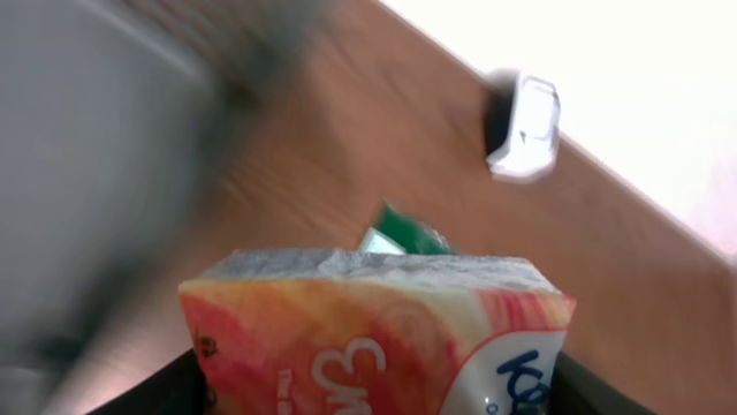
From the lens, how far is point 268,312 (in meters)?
0.065

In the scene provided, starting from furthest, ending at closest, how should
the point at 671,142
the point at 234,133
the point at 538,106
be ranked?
the point at 671,142 → the point at 538,106 → the point at 234,133

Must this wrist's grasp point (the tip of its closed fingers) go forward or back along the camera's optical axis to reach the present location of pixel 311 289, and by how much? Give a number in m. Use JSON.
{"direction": "back", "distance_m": 0.031}

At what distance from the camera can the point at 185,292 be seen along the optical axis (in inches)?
2.55

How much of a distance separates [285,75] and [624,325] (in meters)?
0.687

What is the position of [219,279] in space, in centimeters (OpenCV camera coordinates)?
(-2.7, 1.3, 6.6)

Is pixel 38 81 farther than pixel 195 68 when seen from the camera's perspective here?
No

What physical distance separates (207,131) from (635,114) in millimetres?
613

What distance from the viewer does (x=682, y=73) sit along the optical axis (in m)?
0.494

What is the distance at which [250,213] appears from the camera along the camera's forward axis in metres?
0.391

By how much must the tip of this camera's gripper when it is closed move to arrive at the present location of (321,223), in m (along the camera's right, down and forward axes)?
(-0.055, -0.016, 0.331)

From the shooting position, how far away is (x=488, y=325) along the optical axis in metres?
0.066

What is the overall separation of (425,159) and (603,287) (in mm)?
407

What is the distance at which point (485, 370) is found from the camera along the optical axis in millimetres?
66

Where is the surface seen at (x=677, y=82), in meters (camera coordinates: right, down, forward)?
(0.421, -0.172, 0.508)

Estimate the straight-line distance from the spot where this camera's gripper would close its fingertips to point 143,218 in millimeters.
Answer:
291

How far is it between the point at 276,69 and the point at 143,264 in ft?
0.840

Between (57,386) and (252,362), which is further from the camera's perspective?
(57,386)

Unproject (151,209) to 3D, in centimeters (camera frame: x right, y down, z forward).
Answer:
(-18.9, 0.1, 32.1)

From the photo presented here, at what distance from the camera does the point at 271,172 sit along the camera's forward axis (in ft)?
1.350

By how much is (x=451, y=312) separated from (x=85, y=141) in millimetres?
354

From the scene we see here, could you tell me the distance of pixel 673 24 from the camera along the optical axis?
0.444 meters

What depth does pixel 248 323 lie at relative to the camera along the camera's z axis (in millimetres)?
65

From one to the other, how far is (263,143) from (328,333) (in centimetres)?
37.8

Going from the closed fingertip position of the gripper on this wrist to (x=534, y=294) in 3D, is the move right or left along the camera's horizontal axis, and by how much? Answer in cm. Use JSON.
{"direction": "right", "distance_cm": 3.0}

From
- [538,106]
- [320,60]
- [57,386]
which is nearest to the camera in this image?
[57,386]

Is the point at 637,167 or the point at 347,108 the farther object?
the point at 637,167
